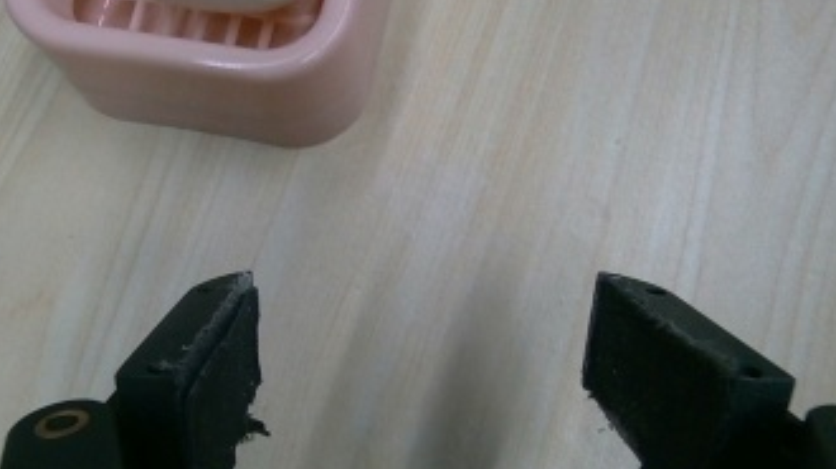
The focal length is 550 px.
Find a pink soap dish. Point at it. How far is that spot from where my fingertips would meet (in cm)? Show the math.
Where the fingertips would meet: at (422, 313), depth ≈ 11.4 cm
Pink soap dish: at (254, 77), depth ≈ 12.3 cm
Forward = object depth - fingertip depth = 12.3 - 11.4 = 0.9 cm
Right of the fingertips ≈ -3.7 cm
Down from the fingertips ≈ -5.2 cm
Total distance = √(forward² + right² + down²) = √(0.9² + (-3.7)² + (-5.2)²) = 6.4 cm
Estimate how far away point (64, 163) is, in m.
0.15
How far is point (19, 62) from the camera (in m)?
0.16
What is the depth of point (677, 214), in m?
0.14
